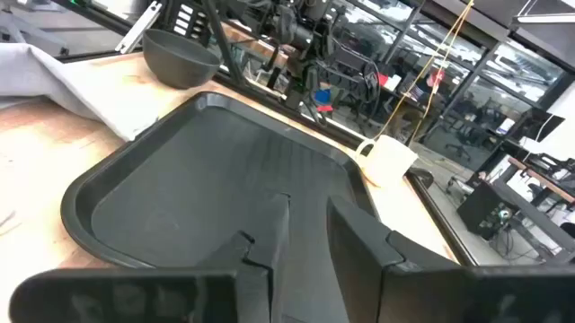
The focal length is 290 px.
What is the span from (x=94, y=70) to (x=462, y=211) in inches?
140.94

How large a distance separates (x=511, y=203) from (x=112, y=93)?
3320 mm

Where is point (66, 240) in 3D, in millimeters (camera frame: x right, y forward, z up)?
(-170, 225, -62)

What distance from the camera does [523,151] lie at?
127.66 inches

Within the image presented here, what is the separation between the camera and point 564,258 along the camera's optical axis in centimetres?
226.6

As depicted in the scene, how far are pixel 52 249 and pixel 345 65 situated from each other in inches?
27.48

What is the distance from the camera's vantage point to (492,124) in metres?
3.832

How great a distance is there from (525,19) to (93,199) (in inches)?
199.53

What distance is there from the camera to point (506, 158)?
10.547 feet

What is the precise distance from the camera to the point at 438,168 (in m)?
4.026

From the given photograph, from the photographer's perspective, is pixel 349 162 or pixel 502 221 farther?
pixel 502 221

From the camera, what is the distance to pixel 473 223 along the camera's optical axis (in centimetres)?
300.9

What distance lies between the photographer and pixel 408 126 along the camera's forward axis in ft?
13.005

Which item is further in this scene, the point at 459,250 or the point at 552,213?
the point at 552,213

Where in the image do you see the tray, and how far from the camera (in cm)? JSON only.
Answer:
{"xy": [207, 171], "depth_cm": 38.3}

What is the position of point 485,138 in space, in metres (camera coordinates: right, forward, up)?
(2.692, 3.876, 0.299)

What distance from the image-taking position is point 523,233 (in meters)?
2.724

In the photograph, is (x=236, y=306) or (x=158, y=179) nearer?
(x=236, y=306)
